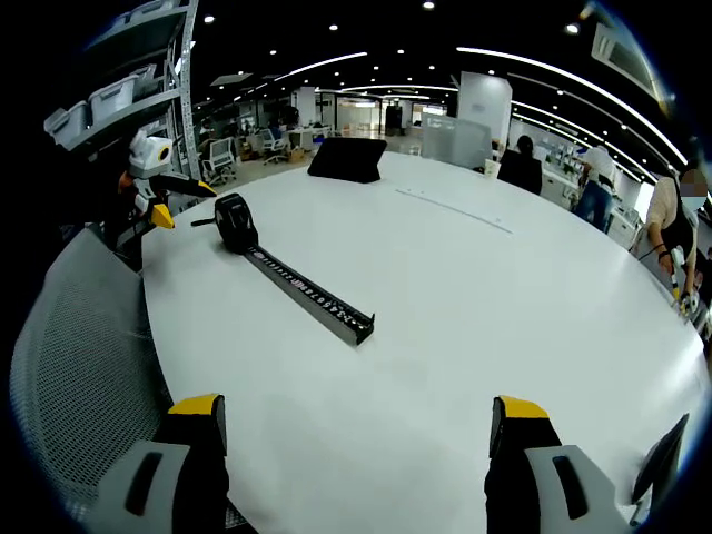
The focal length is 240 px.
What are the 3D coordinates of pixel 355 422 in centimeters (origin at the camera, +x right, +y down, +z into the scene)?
(-0.2, 10.5, 15.6)

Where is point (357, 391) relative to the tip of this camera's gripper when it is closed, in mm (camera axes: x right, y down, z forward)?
(-4, 26, 50)

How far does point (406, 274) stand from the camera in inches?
11.27

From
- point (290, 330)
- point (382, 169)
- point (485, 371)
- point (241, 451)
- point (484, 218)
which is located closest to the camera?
point (241, 451)

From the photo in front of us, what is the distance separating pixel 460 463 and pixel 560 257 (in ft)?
1.364

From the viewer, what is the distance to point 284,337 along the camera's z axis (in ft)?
0.706

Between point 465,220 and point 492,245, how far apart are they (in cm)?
8.7

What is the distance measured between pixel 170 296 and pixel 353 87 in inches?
259.71

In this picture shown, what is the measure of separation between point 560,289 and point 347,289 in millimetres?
321

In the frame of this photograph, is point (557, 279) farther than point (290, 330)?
Yes

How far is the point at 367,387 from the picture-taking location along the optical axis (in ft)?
0.584

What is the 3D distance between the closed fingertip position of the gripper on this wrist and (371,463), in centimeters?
6.6

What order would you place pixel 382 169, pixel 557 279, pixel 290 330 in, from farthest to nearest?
pixel 382 169, pixel 557 279, pixel 290 330

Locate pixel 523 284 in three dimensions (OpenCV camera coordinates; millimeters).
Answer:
(231, 2, 271)

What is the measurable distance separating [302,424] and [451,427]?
115mm

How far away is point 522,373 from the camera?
176 mm

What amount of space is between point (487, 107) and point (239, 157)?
5.119 metres

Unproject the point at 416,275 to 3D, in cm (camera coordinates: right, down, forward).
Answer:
(7.2, -0.9, 28.5)

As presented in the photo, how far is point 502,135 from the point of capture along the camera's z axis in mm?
2781

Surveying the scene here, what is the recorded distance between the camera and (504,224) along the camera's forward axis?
410 mm

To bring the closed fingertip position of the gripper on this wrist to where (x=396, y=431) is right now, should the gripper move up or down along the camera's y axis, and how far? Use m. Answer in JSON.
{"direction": "down", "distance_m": 0.049}

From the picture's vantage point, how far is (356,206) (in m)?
0.440

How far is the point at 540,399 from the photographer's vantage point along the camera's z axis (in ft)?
0.495

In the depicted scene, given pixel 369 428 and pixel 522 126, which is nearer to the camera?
pixel 369 428

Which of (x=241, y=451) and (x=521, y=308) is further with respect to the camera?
(x=521, y=308)

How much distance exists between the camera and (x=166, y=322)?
8.73 inches

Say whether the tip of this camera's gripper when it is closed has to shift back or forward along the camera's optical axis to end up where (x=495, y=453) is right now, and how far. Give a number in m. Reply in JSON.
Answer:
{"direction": "back", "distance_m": 0.062}
